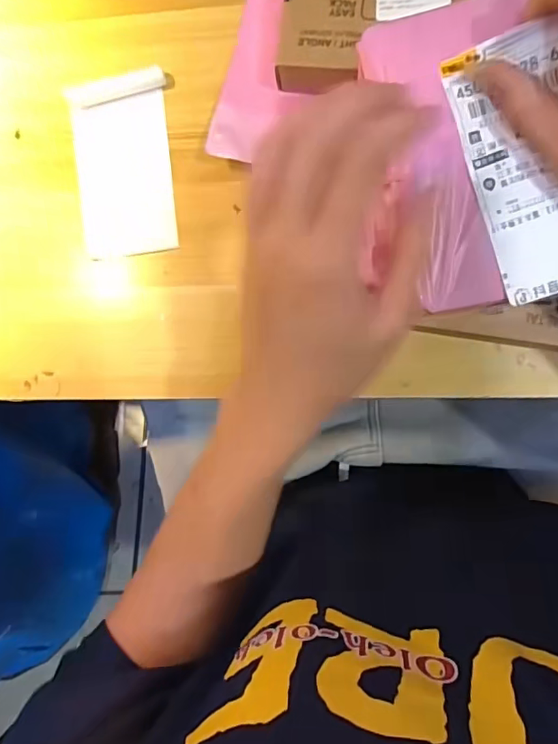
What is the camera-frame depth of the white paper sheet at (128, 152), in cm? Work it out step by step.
Edge pixels: (115, 76), (140, 254)
Actual span parallel to the image plane ≈ 14.3 cm
Span in pixels = √((140 − 115)² + (254 − 76)²) = 180 px
Focal length ≈ 500 px
Distance = focal length × actual span / span in pixels = 500 × 14.3 / 180 = 39.7 cm
